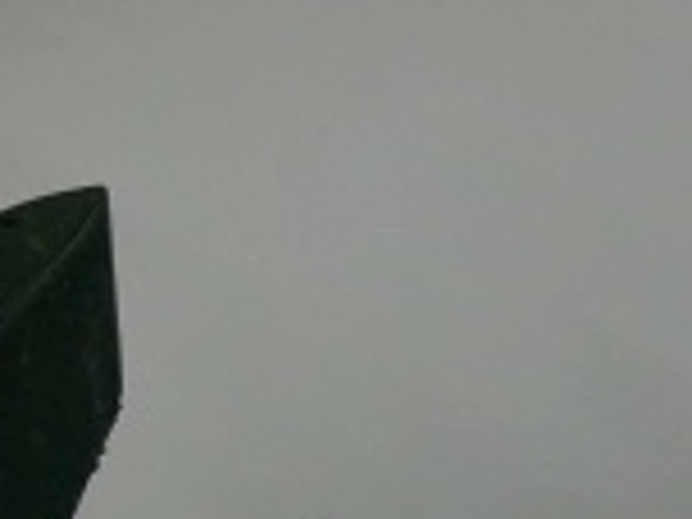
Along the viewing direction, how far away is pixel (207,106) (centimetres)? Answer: Around 27.0 cm.
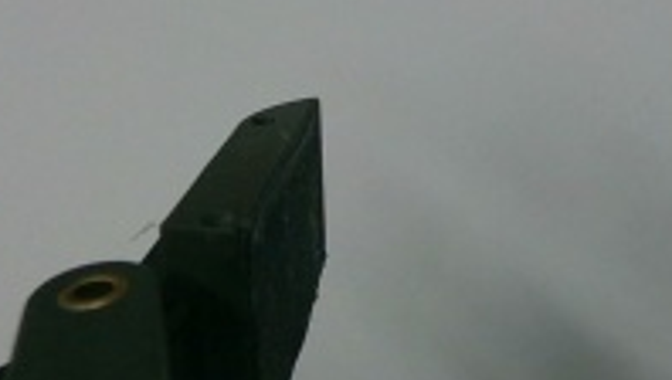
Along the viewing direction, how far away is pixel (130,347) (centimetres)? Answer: Around 6.5 cm.
